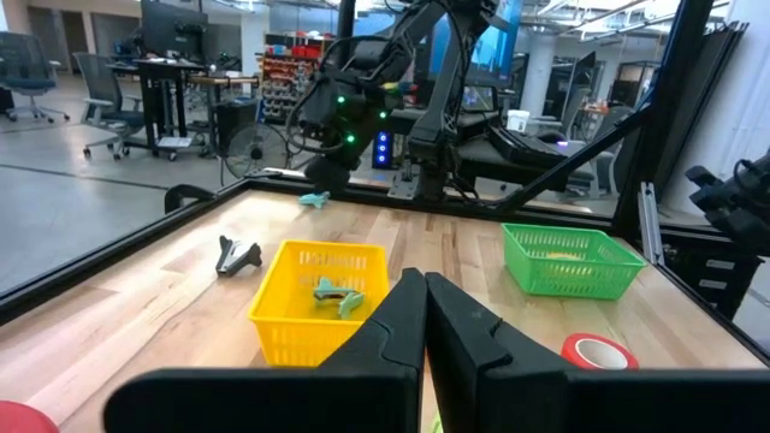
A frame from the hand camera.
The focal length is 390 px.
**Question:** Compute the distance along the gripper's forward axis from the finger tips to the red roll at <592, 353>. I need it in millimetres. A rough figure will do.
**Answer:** 210 millimetres

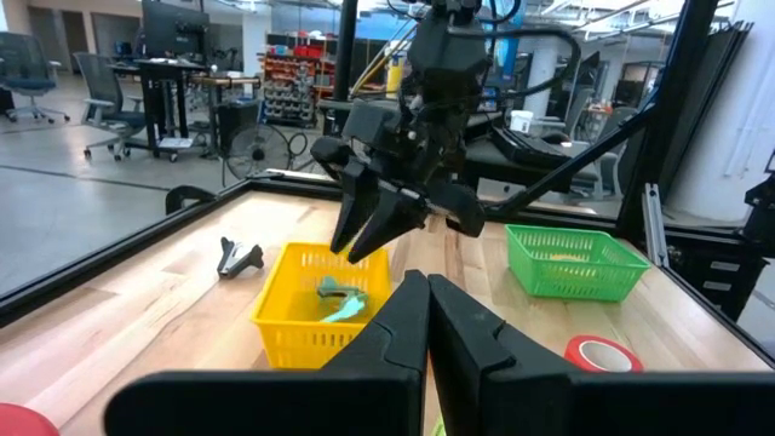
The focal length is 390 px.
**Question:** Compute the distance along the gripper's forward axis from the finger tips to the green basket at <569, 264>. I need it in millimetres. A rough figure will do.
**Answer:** 339 millimetres

